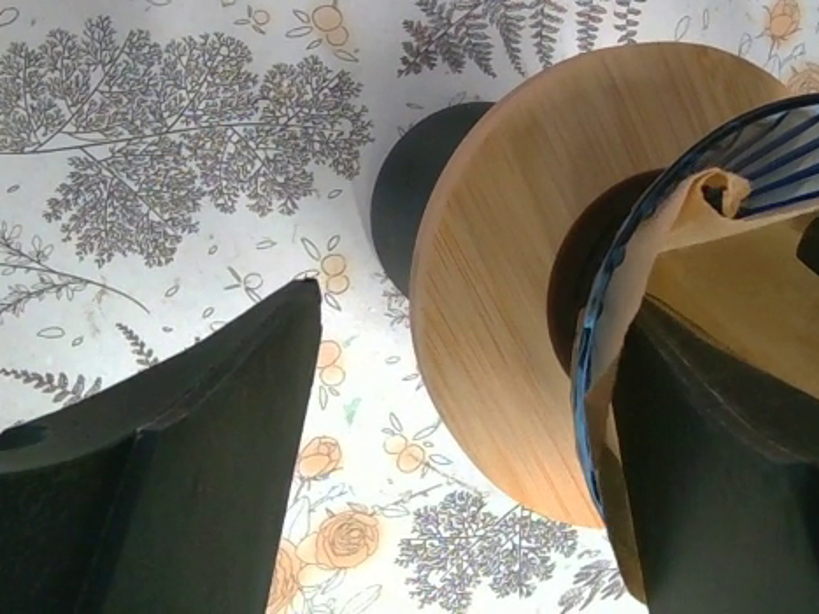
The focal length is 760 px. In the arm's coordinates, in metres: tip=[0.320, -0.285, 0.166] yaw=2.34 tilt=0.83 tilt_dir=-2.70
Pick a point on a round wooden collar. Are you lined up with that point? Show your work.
Round wooden collar: pixel (611, 113)
Where the gripper would land if lowered vertically: (440, 280)
Error right in the image ≈ 0.040 m
Error up in the image ≈ 0.035 m
Image right, in the arm's axes = (cos(yaw), sin(yaw)) = (cos(2.34), sin(2.34)) = (-0.696, 0.718)
Image up, in the arm's axes = (-sin(yaw), cos(yaw)) = (-0.718, -0.696)
Move = error right · image right + error up · image up = 0.040 · (-0.696, 0.718) + 0.035 · (-0.718, -0.696) = (-0.053, 0.004) m
Goal = tip + move = (0.320, -0.285) + (-0.053, 0.004) = (0.267, -0.281) m
Distance to move = √((-0.053)² + 0.004²) = 0.053 m
Lined up (within 0.02 m)? 0.053 ≥ 0.02, so no
